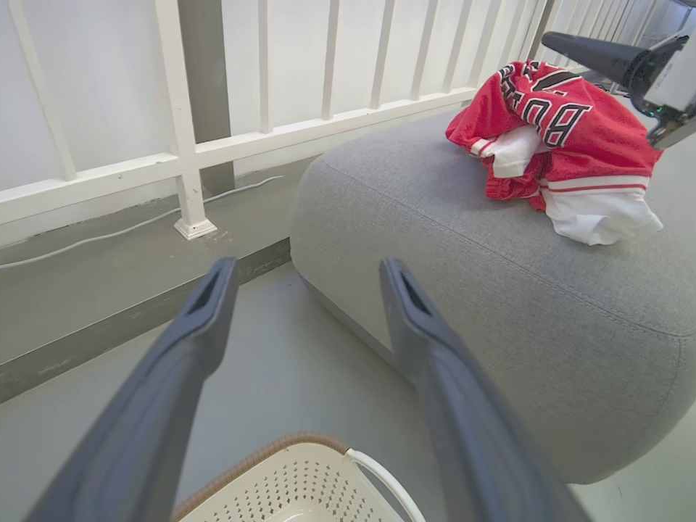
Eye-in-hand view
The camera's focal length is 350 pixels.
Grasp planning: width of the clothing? Roughly 186 millimetres
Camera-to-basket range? Roughly 423 millimetres
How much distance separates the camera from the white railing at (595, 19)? Roughly 2000 millimetres
